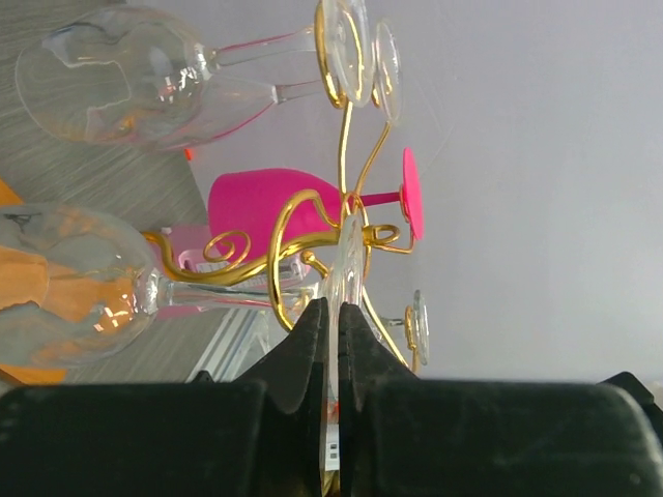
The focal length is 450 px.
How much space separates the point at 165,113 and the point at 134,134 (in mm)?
25

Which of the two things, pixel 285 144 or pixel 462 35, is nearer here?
pixel 462 35

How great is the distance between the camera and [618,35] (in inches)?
19.41

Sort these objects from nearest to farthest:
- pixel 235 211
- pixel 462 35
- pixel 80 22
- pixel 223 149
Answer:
pixel 80 22
pixel 235 211
pixel 462 35
pixel 223 149

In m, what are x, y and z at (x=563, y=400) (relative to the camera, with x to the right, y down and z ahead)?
(0.017, 0.011, 0.033)

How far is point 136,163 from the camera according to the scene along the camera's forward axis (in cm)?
55.1

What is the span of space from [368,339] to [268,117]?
1.893 ft

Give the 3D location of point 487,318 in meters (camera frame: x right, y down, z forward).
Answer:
(0.262, 0.118, 0.747)

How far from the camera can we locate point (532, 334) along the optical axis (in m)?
0.75

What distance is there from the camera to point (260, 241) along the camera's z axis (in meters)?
0.37

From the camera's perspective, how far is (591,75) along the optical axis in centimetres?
52.0

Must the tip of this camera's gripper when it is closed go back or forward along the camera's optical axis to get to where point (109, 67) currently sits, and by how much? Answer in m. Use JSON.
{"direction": "forward", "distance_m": 0.077}

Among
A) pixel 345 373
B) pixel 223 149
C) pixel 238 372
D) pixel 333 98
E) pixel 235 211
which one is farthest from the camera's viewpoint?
pixel 238 372

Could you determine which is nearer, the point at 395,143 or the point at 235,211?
the point at 235,211

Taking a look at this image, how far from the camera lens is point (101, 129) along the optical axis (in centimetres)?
25.0

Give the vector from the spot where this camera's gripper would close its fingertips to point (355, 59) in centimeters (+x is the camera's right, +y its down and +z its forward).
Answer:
(1.3, -11.3, 7.2)

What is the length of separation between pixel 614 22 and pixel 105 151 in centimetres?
58.6

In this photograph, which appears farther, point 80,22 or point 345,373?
point 80,22

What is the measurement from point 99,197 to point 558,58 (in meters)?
0.55

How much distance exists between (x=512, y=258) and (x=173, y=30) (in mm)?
586

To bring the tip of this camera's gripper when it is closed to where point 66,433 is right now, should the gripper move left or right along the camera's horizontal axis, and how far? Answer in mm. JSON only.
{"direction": "left", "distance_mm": 18}

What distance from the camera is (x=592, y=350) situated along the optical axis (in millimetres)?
738

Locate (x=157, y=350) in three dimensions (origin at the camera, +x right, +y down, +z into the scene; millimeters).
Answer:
(-220, 129, 568)

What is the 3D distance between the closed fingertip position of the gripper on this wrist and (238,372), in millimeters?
637

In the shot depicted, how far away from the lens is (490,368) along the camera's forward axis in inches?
31.74

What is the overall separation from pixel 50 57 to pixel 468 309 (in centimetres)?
66.6

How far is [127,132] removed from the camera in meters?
0.25
